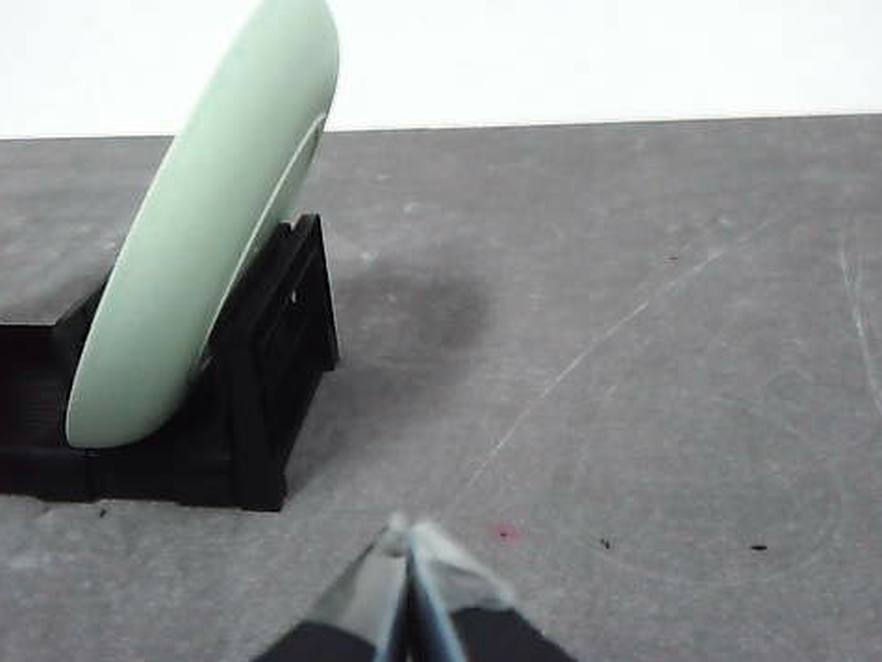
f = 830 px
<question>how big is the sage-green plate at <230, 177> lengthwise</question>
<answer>Judging from the image, the sage-green plate at <230, 177> is about 177 mm long.</answer>
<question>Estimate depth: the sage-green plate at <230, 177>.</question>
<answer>In camera coordinates, the sage-green plate at <230, 177> has a depth of 248 mm.</answer>
